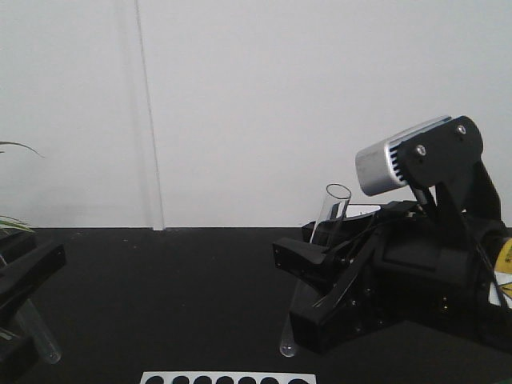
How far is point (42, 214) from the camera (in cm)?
100.1
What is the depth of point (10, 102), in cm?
86.9
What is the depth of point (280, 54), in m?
0.83
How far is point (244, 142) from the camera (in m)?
0.92
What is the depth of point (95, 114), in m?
0.89
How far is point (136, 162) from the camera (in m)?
0.94
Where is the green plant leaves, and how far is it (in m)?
(6, 223), 0.560 m
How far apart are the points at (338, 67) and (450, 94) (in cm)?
25.9
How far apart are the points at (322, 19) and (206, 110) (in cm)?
30.9
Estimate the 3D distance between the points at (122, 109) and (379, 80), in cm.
57.5
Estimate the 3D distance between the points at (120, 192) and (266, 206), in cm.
36.4
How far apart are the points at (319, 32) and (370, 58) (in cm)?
12.4
